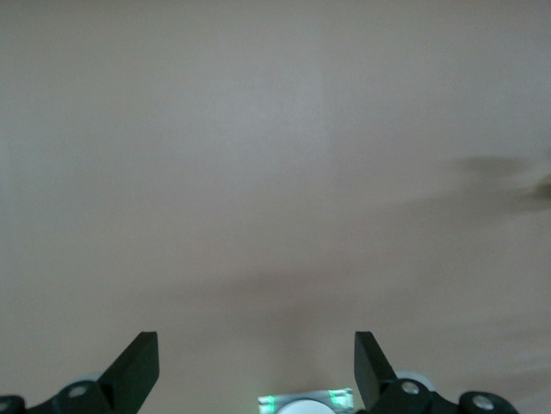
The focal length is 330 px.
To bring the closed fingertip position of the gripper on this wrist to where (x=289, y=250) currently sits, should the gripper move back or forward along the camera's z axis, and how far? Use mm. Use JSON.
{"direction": "forward", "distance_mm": 456}

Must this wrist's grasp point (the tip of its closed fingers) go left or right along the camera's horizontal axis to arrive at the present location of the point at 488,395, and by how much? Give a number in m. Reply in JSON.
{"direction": "right", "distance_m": 0.074}

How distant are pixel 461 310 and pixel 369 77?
47.0cm

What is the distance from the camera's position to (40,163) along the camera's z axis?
60.0 cm

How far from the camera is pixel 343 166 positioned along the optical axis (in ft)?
1.96

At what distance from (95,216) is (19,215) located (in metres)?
0.14

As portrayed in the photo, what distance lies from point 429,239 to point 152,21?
0.63m

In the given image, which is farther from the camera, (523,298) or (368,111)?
(523,298)

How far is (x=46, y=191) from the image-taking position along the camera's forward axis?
1.985ft

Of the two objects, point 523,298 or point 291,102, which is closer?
point 291,102

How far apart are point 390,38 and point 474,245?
0.41 m

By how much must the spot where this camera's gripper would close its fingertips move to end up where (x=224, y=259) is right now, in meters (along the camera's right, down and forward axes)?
(-0.090, 0.028, 0.457)

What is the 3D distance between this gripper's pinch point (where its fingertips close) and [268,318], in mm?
494

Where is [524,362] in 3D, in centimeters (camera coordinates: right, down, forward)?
(48.2, 29.6, 64.7)

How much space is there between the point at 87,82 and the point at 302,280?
529 mm

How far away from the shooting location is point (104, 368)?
63.6 cm

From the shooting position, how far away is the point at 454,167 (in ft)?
1.97

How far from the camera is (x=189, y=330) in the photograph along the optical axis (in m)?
0.64

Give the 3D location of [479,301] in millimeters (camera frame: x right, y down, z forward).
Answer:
(385, 174, 635)

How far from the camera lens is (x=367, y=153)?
1.954 feet

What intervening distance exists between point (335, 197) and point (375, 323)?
9.99 inches

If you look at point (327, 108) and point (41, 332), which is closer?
point (327, 108)

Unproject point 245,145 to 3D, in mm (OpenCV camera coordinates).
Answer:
(-57, -116, 593)

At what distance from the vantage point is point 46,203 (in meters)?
0.61

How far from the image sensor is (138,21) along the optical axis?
581 millimetres
